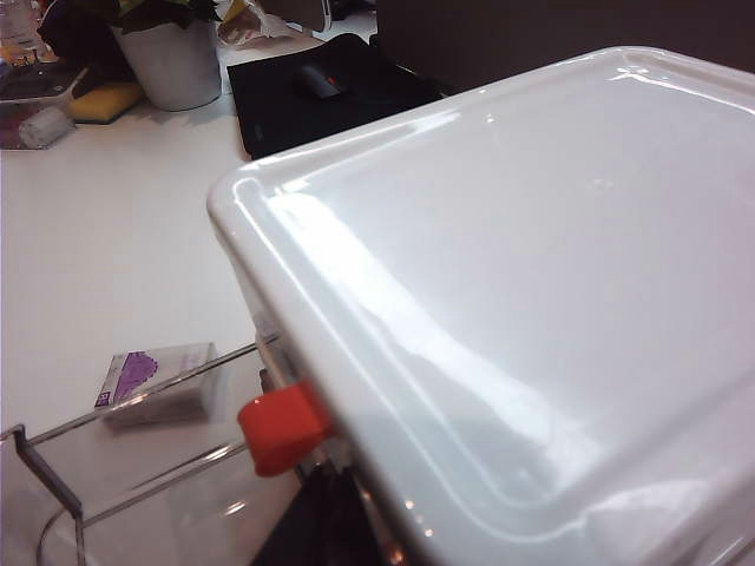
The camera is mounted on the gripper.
Is the closest approach of the TCP's axis to the white lid at (531, 271) within 30mm? Yes or no? no
How far laterally do the gripper fingers have to travel to be aligned with the pack at (159, 380)? Should be 155mm to the left.
please estimate depth for the white lid at (531, 271) That's 130mm.
how far in front of the tool tip is the pack at (159, 380), along the approach 224mm ahead.
